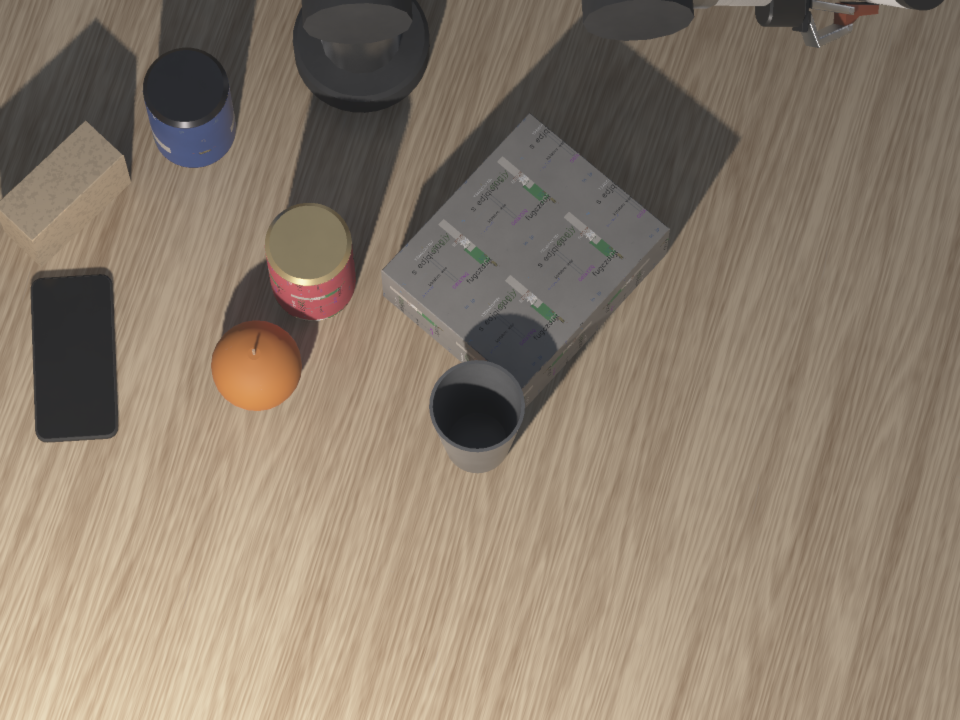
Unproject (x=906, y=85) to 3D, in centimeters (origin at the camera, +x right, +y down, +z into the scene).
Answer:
(37.9, -24.4, 341.2)

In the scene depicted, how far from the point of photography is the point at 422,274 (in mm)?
3286

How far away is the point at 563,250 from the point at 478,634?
1.103 feet

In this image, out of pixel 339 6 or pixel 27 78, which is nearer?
pixel 339 6

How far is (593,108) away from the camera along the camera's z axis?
11.177 feet

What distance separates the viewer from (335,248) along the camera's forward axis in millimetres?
3254

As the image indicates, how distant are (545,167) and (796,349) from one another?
0.889 feet

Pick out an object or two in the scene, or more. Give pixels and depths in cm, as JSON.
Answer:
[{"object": "phone", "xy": [74, 358], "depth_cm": 333.3}, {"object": "cup", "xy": [477, 414], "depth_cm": 332.2}]

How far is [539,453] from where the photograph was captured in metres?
3.316

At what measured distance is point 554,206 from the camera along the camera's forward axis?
10.837 ft

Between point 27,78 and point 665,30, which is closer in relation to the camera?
point 665,30

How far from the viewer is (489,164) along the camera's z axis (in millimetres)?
3314

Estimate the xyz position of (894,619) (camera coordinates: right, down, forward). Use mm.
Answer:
(353, 221, 3273)

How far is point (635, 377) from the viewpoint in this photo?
131.30 inches

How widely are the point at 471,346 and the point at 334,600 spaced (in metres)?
0.247

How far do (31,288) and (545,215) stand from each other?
455 mm

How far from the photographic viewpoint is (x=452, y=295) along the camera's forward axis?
3280mm
